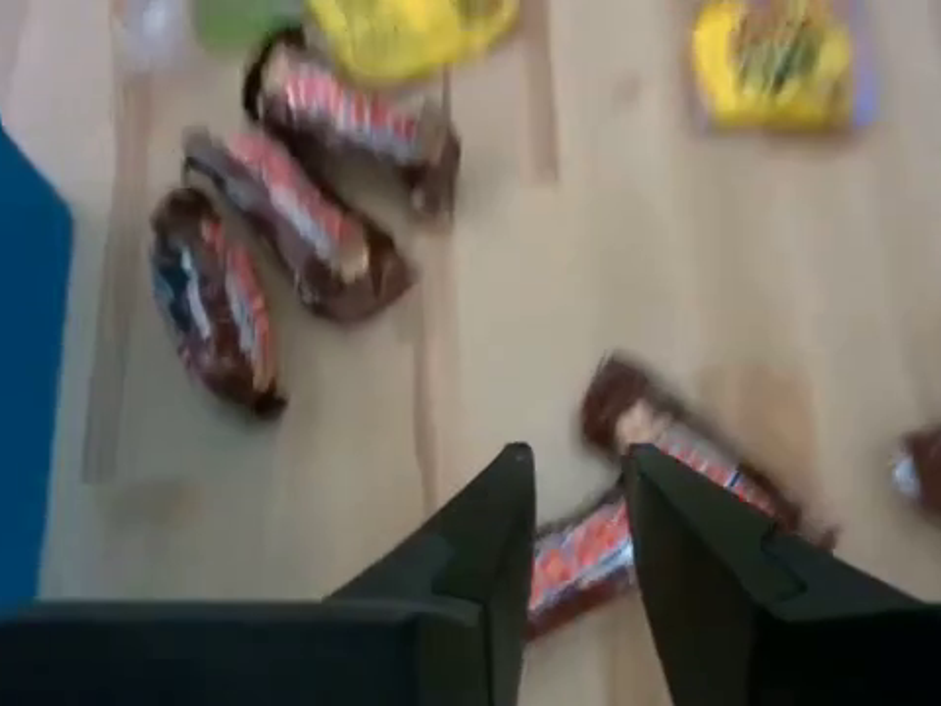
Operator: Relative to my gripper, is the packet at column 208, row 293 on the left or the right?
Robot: My answer: left.
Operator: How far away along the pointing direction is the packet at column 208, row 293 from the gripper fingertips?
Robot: 10.4 centimetres along the approach axis.
